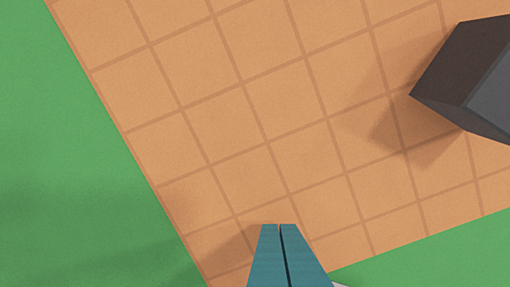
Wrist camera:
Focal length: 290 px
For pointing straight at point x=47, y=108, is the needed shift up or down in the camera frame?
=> up
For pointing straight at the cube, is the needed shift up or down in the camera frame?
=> up
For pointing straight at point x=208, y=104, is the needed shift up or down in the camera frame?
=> up
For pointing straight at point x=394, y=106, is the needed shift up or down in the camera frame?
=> up
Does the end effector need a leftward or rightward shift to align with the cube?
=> right
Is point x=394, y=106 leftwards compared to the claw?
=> no
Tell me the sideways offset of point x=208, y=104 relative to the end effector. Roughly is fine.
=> 23 millimeters left
